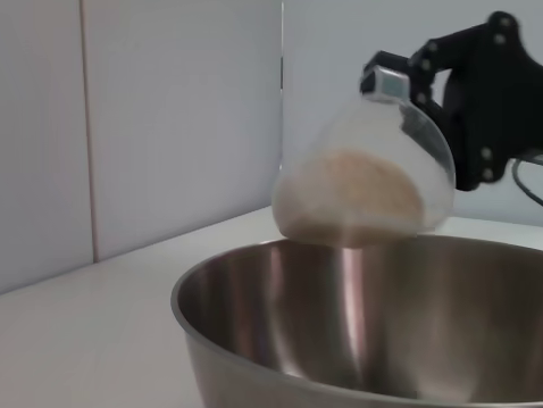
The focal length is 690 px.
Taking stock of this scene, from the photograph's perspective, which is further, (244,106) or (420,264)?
(244,106)

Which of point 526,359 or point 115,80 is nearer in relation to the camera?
point 526,359

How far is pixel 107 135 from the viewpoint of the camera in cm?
67.4

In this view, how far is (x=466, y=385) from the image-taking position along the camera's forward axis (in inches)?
15.11

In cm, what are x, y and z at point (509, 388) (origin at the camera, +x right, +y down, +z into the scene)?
(12.7, 9.8, 36.6)

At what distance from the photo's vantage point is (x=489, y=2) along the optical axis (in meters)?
0.837

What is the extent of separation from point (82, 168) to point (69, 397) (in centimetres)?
29.2

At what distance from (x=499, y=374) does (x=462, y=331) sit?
0.030 meters

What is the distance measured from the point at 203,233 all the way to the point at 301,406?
0.573 metres

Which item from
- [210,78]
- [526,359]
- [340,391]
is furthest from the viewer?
[210,78]

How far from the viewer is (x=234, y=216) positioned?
0.899 meters

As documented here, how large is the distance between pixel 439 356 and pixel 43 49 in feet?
1.352

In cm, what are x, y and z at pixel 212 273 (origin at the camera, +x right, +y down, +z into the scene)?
(-3.1, 3.7, 36.3)

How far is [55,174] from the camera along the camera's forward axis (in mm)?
622

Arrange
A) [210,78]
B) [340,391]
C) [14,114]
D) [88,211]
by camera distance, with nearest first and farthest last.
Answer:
1. [340,391]
2. [14,114]
3. [88,211]
4. [210,78]

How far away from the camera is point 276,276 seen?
397mm

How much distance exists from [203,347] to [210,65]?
597mm

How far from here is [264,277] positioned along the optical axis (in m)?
0.392

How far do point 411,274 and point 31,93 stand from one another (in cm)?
36.3

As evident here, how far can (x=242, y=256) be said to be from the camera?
385mm

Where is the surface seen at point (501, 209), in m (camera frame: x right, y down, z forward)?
(0.288, 0.007, 0.868)

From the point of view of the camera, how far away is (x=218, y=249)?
72.8 centimetres

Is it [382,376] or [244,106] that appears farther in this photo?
[244,106]
